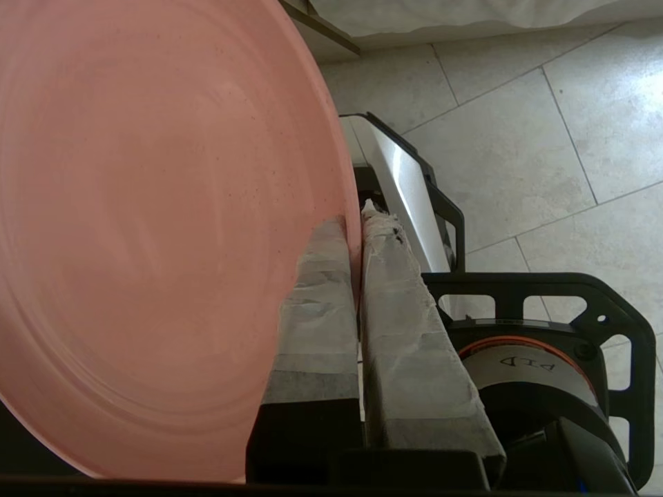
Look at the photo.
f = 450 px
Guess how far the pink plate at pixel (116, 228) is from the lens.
Approximately 18.7 cm.
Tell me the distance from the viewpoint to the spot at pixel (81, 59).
Around 16.5 cm.
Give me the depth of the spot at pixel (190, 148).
Around 16.9 cm.
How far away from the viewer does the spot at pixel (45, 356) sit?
Roughly 19.1 cm.
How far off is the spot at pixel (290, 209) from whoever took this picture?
Approximately 15.8 cm.
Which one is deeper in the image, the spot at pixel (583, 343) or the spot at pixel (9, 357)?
Probably the spot at pixel (583, 343).
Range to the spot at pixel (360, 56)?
I'd estimate 105.4 cm.
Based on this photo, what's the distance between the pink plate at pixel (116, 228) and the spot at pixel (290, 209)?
Just about 8.3 cm.
